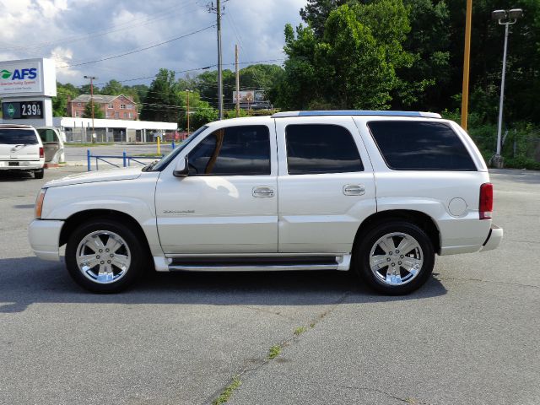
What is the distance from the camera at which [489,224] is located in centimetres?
529

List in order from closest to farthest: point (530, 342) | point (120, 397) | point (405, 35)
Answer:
point (120, 397)
point (530, 342)
point (405, 35)

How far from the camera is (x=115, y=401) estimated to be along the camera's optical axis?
10.6 feet

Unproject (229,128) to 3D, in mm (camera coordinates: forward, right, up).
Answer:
(5316, -426, 784)

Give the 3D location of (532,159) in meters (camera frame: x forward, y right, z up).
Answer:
(27.22, 14.30, 2.32)

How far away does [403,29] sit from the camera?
103 ft

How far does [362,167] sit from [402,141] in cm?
55

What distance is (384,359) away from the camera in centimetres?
380

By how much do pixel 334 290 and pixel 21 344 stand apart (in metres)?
3.11

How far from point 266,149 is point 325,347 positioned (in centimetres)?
218

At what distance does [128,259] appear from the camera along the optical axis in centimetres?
529

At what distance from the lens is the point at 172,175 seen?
204 inches

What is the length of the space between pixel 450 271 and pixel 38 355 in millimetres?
4769

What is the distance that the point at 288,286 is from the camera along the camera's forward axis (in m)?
5.70

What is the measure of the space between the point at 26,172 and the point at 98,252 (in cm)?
1696

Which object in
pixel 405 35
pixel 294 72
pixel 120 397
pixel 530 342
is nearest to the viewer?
pixel 120 397

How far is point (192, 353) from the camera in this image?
391cm

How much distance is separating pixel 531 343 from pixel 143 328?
327cm

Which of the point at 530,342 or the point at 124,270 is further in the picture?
the point at 124,270

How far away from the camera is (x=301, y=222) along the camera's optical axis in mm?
5133

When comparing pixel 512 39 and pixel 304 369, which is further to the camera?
pixel 512 39

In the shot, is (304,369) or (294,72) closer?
(304,369)

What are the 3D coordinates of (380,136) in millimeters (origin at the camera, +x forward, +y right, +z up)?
(5367, 1190, 710)
